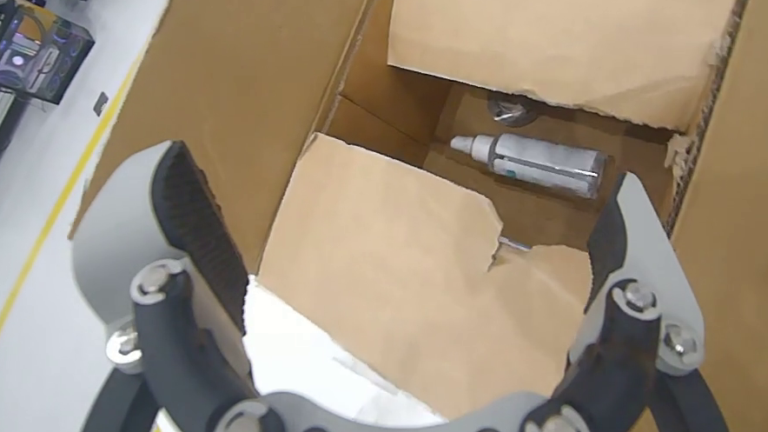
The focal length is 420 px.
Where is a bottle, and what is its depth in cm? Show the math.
Location: (536, 164)
Endpoints: (522, 181), (530, 138)
Apparent size = √((530 − 522)² + (181 − 138)²) = 44 px
Actual size ≈ 3.4 cm
Distance = focal length × actual size / apparent size = 420 × 3.4 / 44 = 32.5 cm
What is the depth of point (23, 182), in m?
2.432
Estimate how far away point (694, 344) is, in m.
0.082
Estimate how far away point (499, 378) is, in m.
0.213
